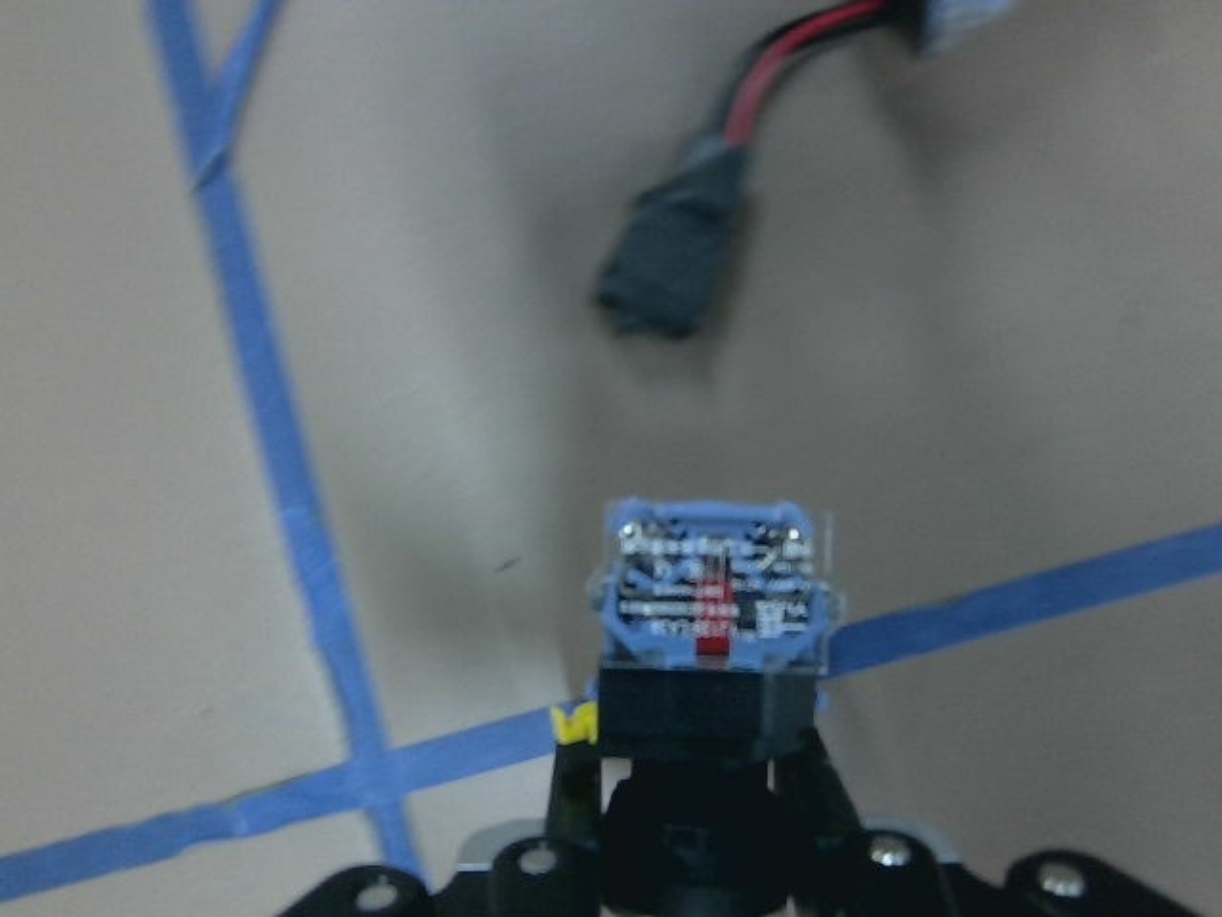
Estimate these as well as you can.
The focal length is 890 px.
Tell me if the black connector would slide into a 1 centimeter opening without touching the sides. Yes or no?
No.
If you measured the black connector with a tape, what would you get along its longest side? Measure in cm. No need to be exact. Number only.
4
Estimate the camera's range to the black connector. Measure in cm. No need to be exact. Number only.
19
